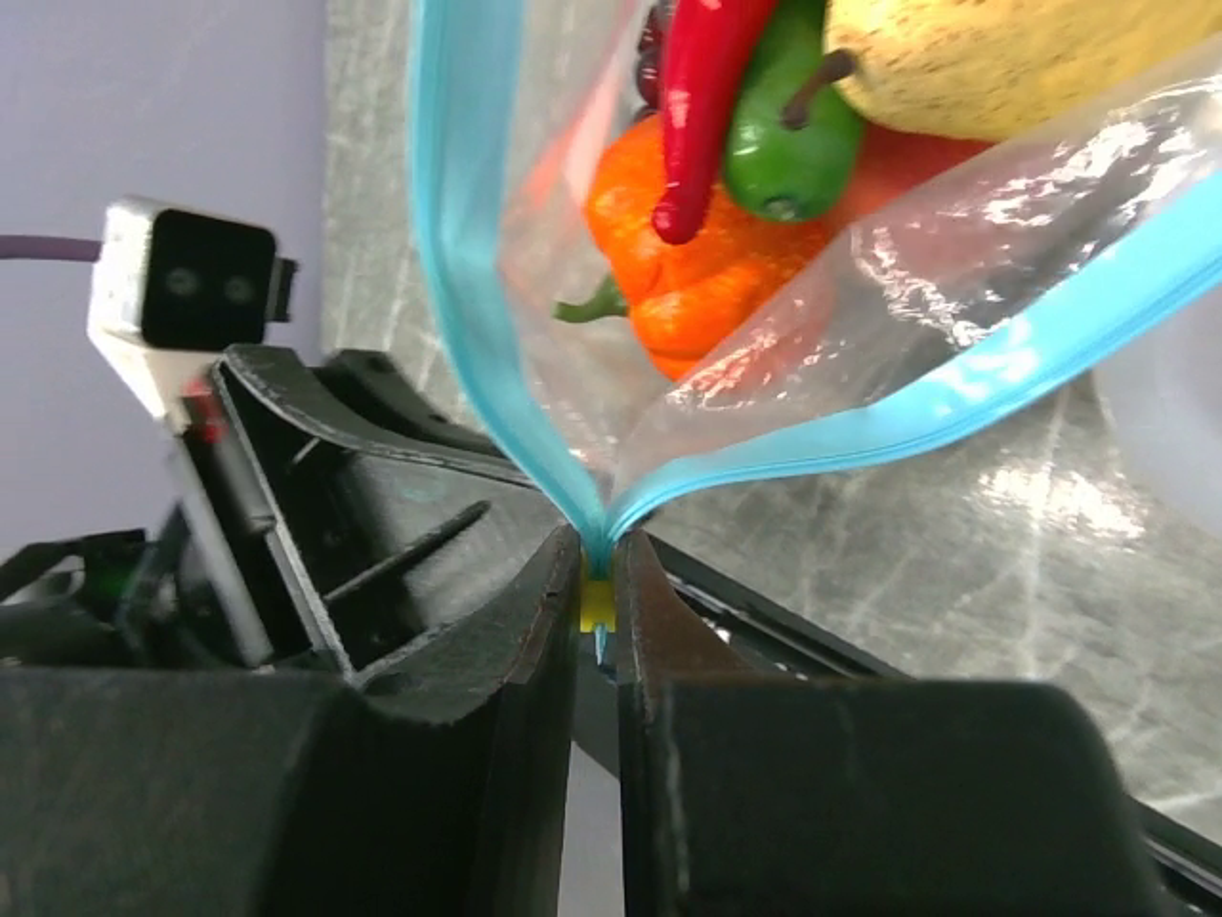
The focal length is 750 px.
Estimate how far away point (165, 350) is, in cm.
22.6
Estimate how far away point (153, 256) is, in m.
0.22
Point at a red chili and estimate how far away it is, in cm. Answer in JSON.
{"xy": [715, 33], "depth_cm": 14.6}
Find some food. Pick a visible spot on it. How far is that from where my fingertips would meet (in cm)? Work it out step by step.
Where the fingertips would meet: at (598, 547), depth ≈ 14.9 cm
Food: at (783, 172), depth ≈ 16.0 cm
Forward = object depth − fingertip depth = 16.0 − 14.9 = 1.1 cm
Right of the fingertips ≈ 3.9 cm
Down from the fingertips ≈ -7.8 cm
Straight-line distance = √(forward² + right² + down²) = √(1.1² + 3.9² + (-7.8)²) = 8.8 cm
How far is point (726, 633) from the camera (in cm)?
35.5
